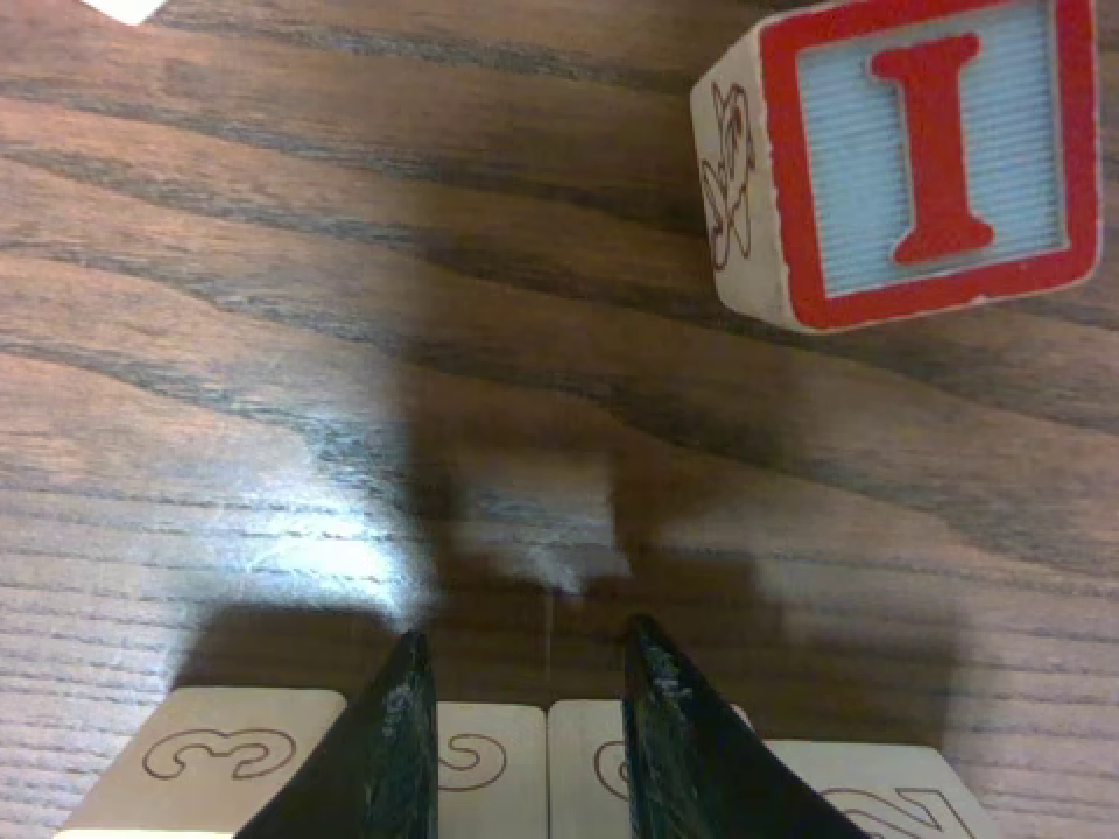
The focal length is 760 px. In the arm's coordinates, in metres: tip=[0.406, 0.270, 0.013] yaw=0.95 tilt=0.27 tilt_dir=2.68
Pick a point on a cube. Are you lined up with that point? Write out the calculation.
Cube: pixel (898, 113)
Where the gripper would land: (510, 627)
Gap right in the image ≈ 0.037 m
Gap up in the image ≈ 0.066 m
Image right, in the arm's axes = (cos(yaw), sin(yaw)) = (cos(0.95), sin(0.95)) = (0.582, 0.813)
Image up, in the arm's axes = (-sin(yaw), cos(yaw)) = (-0.813, 0.582)
Move = gap right × image right + gap up × image up = 0.037 × (0.582, 0.813) + 0.066 × (-0.813, 0.582) = (-0.032, 0.068) m
Target = tip + move = (0.406, 0.270) + (-0.032, 0.068) = (0.374, 0.338) m
Distance to move = √((-0.032)² + 0.068²) = 0.075 m
Lined up (within 0.02 m)? 0.075 ≥ 0.02, so no
